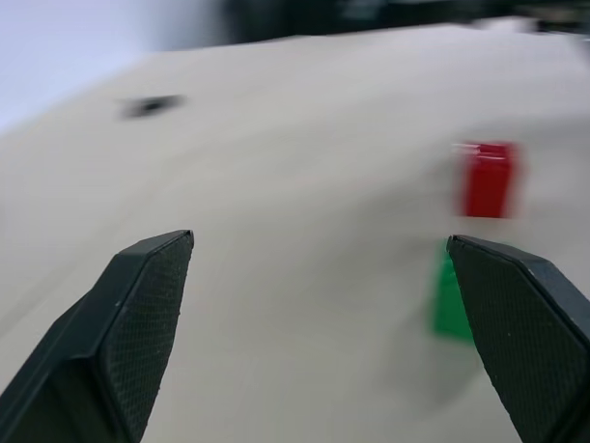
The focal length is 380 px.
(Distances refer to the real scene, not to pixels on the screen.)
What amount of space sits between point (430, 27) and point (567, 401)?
3.085 feet

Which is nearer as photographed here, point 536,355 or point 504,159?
point 536,355

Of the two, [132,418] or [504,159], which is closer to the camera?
[132,418]

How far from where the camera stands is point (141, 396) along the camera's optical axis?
0.224ft

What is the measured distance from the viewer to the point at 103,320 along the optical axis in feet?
0.198

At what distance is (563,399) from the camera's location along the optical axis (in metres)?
0.062

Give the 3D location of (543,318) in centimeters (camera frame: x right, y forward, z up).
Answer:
(4.4, 6.6, -1.7)

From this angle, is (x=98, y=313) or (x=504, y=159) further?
(x=504, y=159)

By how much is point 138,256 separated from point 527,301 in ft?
0.246

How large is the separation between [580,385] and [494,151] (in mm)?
227

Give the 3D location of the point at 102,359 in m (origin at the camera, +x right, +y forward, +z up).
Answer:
(-0.029, 0.057, -0.021)

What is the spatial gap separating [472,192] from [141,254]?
239mm

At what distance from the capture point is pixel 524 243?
0.766 feet

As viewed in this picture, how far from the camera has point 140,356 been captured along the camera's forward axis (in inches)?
2.68

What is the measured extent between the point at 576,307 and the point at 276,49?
2.899ft

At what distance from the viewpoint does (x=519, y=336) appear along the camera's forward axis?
72mm

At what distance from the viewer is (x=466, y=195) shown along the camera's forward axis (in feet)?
0.862

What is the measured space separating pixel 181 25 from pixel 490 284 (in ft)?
3.168

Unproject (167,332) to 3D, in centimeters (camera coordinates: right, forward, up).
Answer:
(-2.8, 8.2, -2.4)

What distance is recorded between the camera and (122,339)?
0.062m

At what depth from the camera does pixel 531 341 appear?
2.71 inches
